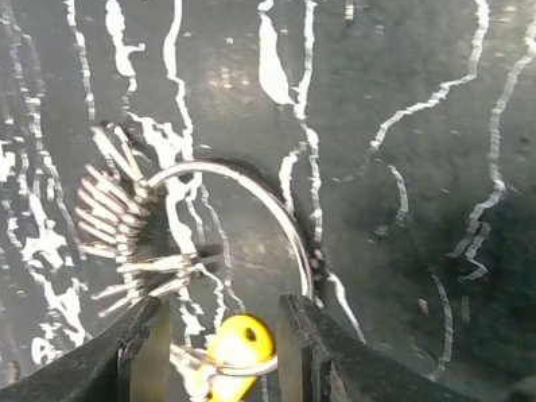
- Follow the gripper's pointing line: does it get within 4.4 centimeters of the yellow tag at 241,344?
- Nope
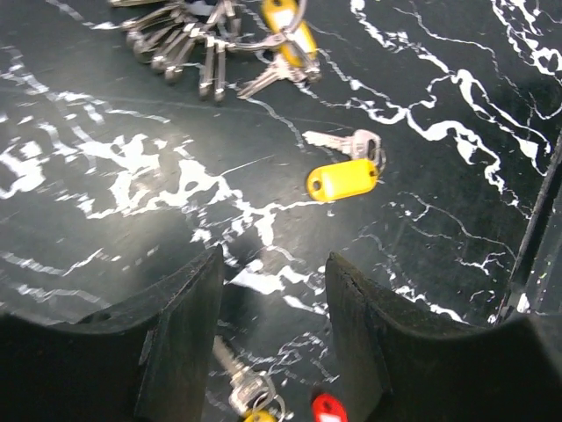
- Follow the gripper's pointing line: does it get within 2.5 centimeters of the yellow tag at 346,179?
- Nope
